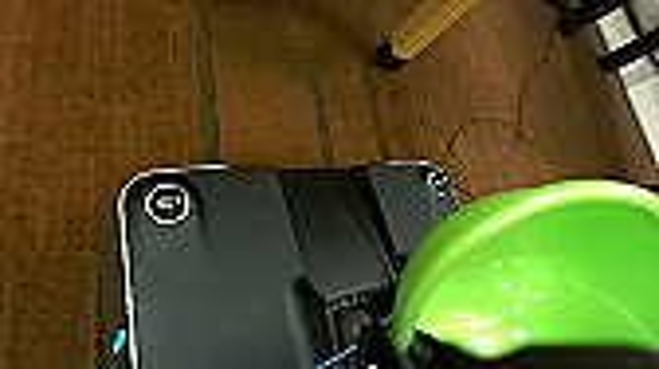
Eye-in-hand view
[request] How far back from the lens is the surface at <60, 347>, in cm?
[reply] about 57.1 cm
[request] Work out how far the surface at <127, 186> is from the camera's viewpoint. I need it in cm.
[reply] about 45.2 cm
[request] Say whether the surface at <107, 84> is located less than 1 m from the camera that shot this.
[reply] yes
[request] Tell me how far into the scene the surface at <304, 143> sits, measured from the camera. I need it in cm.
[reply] about 97.6 cm
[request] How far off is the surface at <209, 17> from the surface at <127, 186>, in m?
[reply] about 0.657 m
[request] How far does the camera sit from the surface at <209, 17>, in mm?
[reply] about 935 mm
